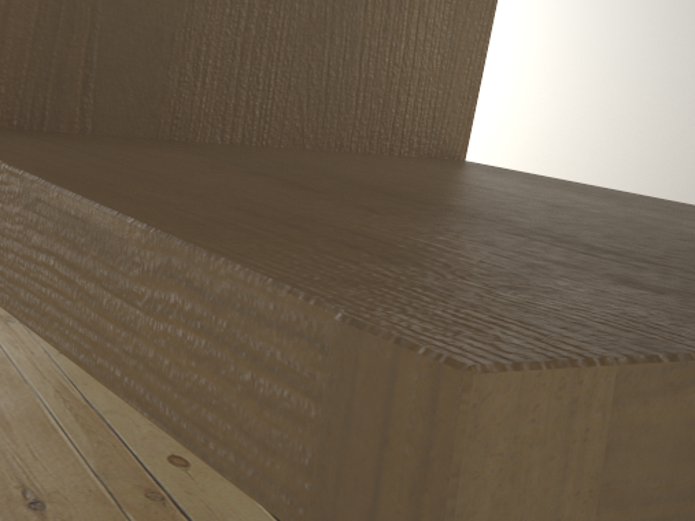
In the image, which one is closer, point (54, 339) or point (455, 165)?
point (54, 339)

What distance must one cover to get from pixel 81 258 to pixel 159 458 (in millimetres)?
1121

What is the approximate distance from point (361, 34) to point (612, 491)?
0.46 meters

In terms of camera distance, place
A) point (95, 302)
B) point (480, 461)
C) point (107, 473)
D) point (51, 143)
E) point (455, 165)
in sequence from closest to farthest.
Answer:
point (480, 461) → point (95, 302) → point (51, 143) → point (455, 165) → point (107, 473)

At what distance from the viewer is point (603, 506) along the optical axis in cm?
25

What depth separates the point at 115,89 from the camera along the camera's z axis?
595mm

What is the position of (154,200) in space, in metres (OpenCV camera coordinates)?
(-0.06, -0.02, 0.38)

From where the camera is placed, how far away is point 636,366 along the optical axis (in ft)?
0.81

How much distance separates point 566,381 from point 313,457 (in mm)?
57

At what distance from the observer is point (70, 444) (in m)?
1.45

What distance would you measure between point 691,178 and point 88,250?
5.02 metres

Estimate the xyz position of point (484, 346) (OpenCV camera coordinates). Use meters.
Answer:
(0.03, 0.02, 0.24)

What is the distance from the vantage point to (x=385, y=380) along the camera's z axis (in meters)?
0.23

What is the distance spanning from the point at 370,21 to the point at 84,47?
177 mm

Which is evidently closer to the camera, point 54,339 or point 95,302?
point 95,302

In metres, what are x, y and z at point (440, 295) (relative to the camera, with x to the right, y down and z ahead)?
(0.02, 0.01, 0.29)

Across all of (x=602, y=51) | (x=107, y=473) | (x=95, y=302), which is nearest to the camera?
(x=95, y=302)

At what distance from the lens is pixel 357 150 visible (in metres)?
0.70

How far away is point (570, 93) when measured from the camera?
584 cm

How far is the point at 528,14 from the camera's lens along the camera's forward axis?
615 cm

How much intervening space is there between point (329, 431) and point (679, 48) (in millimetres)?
5240

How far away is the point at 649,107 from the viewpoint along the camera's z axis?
537 centimetres
